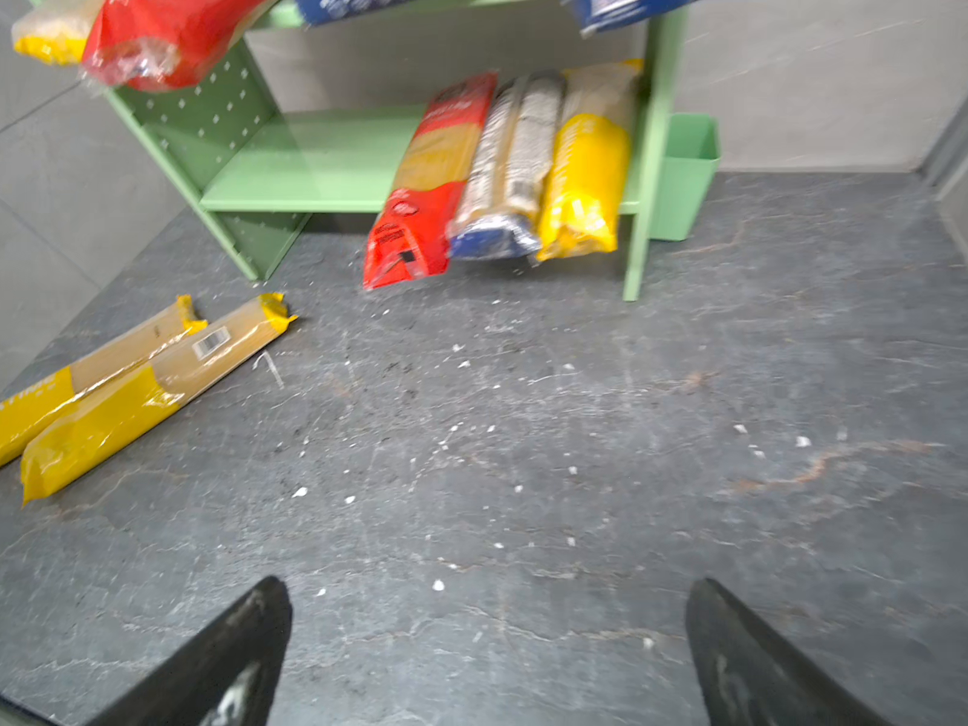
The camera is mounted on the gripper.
What's the camera depth reading for the barcode bag at x=408, y=235? Use mm.
318
Calculate the tool-frame translation, excluding approach, that aligns the gripper with the barcode bag at x=408, y=235. Use mm.
left by 60, up by 28
